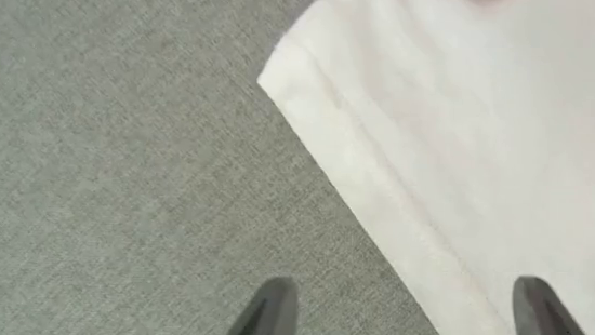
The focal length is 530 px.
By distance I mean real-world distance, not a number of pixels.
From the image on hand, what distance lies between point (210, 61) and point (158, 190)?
46 mm

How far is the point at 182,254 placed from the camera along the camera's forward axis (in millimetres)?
179

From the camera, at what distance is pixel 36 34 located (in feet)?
0.702

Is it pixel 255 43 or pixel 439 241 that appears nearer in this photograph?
pixel 439 241

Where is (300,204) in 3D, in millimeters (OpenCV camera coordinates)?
(1, 12, 170)

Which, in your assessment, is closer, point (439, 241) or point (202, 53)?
point (439, 241)

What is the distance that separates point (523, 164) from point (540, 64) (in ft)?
0.094

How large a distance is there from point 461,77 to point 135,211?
0.368 ft

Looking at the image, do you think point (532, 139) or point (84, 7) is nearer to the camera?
point (532, 139)

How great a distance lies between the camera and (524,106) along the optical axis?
0.468 feet

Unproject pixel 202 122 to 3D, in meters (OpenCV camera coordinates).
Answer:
(-0.029, -0.014, 0.185)

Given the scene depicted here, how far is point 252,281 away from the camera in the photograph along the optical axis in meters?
0.171

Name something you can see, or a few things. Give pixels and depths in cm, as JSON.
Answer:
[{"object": "white sleeve", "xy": [493, 165], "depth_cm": 14.7}]

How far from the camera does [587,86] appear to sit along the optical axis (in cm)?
13.2

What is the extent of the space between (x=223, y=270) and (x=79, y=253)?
50 millimetres

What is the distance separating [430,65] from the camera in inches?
6.24

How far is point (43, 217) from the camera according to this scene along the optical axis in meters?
0.198

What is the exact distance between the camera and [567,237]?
0.439ft
